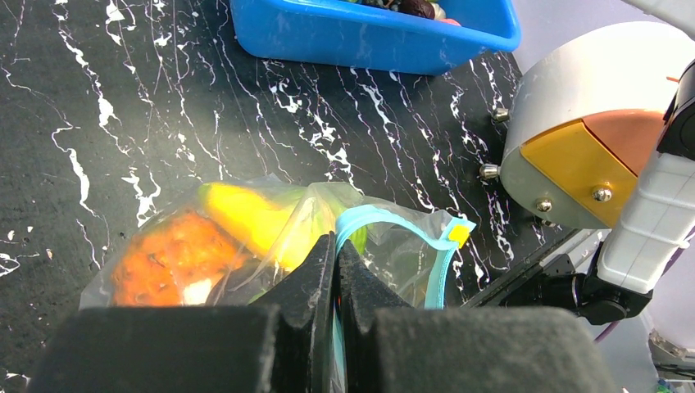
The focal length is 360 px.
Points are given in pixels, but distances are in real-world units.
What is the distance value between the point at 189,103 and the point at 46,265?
0.629 ft

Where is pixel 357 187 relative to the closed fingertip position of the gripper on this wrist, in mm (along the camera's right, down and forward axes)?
(23, -34, 290)

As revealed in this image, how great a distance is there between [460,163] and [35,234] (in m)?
0.51

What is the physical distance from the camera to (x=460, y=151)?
0.55 meters

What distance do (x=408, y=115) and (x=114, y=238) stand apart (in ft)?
1.30

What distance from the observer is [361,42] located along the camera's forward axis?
0.41 metres

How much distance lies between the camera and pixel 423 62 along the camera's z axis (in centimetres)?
50.5

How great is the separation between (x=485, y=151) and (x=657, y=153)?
0.908 ft

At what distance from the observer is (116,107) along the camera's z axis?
1.084 feet

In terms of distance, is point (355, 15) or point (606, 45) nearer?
point (355, 15)

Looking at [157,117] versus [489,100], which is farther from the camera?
[489,100]

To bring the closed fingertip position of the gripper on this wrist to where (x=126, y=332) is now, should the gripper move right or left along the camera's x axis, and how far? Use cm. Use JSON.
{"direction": "left", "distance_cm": 1.9}

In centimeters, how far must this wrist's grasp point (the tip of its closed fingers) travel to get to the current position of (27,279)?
27.0

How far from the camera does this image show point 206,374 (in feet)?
0.10

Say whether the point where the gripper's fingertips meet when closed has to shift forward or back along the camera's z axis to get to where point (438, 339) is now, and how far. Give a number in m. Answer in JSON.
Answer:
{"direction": "back", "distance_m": 0.117}

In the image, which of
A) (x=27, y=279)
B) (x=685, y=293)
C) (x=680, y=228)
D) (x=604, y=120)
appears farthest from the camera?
(x=685, y=293)

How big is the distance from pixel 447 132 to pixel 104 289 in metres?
0.48

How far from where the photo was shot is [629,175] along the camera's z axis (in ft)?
1.39

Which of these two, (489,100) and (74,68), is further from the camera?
(489,100)

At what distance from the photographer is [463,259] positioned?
1.624 feet

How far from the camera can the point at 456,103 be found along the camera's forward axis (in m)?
0.58

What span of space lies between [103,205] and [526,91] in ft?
1.80

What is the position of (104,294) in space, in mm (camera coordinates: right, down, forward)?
(-192, 77, 285)

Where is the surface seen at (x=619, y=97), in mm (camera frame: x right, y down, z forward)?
(308, -113, 387)

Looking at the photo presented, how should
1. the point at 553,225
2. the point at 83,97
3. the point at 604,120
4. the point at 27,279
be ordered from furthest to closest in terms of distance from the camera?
the point at 553,225 > the point at 604,120 > the point at 83,97 > the point at 27,279

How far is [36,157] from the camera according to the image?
0.29 meters

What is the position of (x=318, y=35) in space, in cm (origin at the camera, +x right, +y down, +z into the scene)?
(-2.5, -17.9, 38.4)
